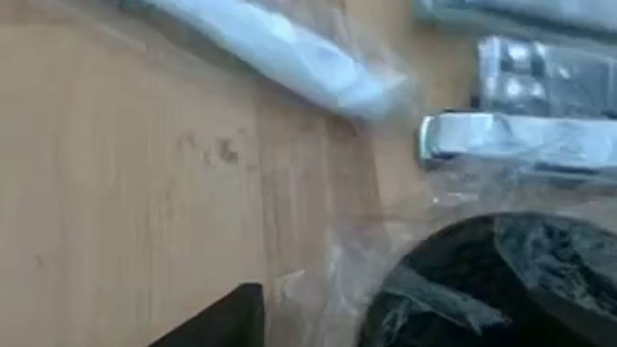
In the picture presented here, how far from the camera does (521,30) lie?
12.6 cm

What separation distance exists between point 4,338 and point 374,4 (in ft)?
0.308

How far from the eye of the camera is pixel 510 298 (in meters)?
0.092

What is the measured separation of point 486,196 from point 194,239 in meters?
0.054

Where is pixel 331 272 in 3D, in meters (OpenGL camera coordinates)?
(0.004, -0.017, -0.100)

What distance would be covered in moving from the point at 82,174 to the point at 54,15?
0.036 m

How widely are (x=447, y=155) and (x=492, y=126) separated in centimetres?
1.1

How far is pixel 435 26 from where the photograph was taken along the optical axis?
12.7 centimetres

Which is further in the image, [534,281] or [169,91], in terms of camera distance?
[169,91]

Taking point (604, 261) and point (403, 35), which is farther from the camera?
point (403, 35)

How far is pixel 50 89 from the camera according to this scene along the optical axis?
114 mm

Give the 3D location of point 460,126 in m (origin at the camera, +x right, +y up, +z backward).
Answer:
(0.029, 0.009, -0.112)

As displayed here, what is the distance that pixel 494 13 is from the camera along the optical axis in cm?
12.5

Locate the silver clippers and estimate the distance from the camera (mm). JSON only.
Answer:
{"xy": [592, 104], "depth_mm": 117}

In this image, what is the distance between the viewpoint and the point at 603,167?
11.0 centimetres

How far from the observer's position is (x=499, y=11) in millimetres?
124

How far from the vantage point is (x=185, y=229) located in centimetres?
10.4
